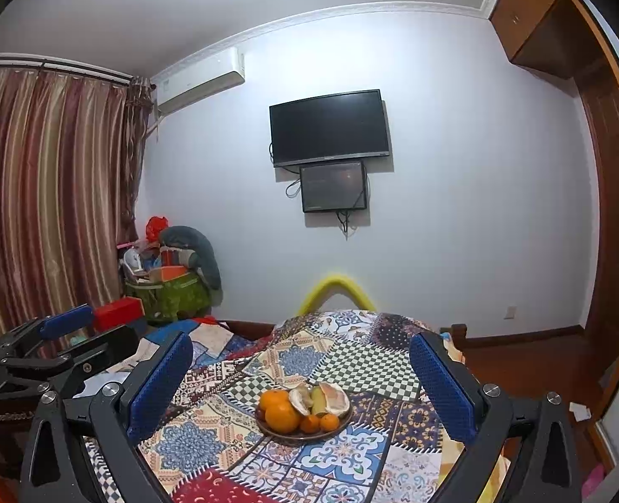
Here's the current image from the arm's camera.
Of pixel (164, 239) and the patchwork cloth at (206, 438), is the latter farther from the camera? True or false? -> False
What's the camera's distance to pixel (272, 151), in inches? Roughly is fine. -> Depth: 62 inches.
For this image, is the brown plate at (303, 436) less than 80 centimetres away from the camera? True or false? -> True
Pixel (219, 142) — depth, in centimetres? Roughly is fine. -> About 174 centimetres from the camera.
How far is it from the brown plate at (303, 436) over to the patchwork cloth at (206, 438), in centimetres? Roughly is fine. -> Just about 18 centimetres.
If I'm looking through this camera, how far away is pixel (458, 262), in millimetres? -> Around 1431 millimetres.
